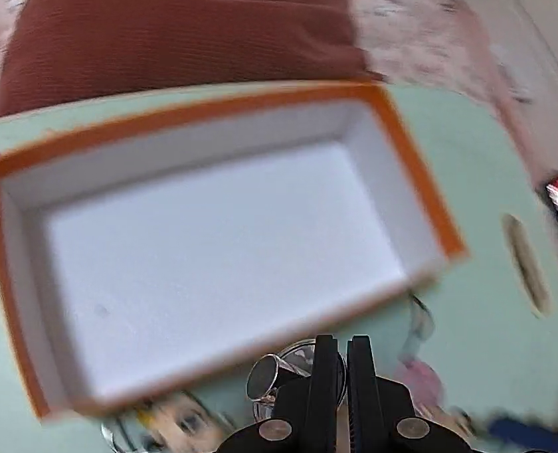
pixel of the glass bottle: No glass bottle in this image.
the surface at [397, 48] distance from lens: 58.1 centimetres.
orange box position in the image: [426, 192]
